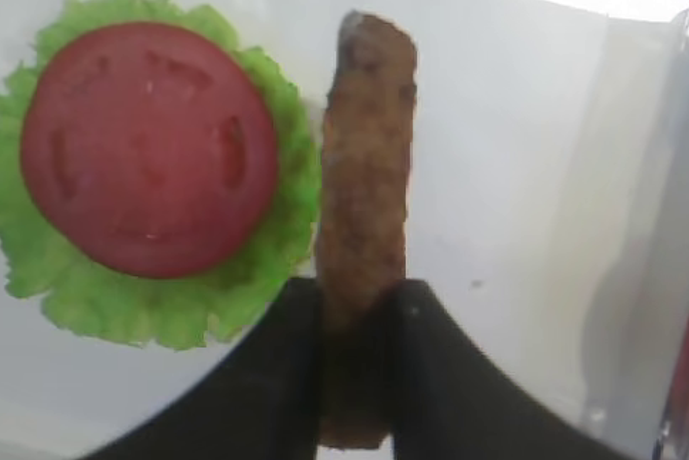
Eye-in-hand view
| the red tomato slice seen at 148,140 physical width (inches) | 3 |
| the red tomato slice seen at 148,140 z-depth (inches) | 9 |
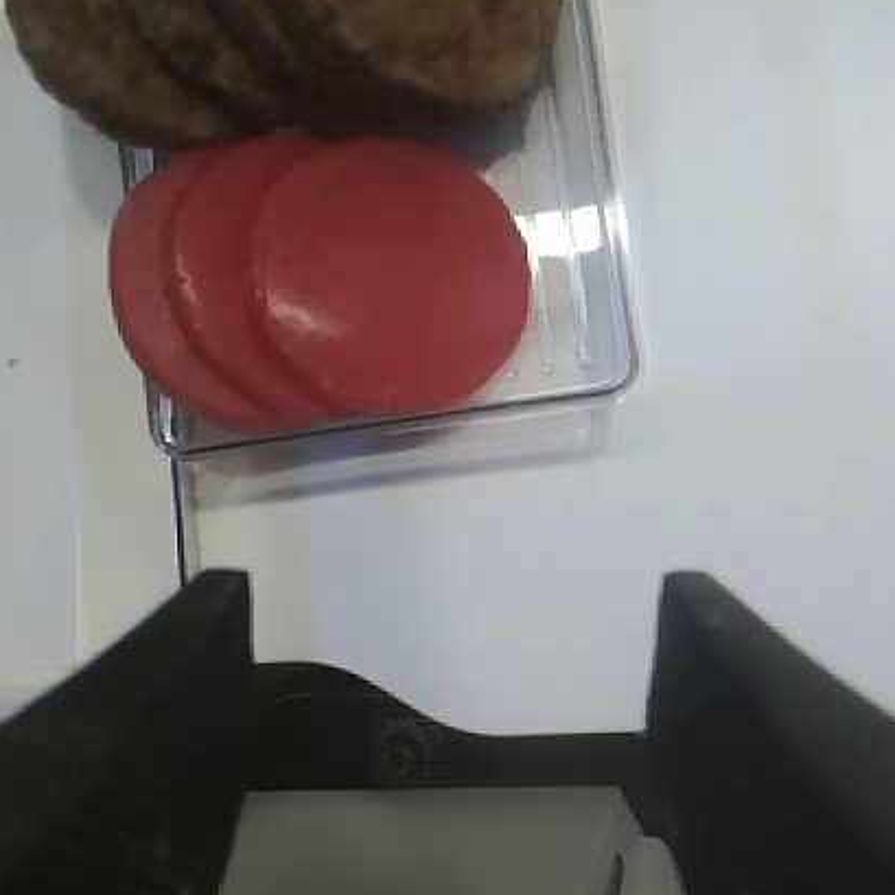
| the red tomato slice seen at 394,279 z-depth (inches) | 12 |
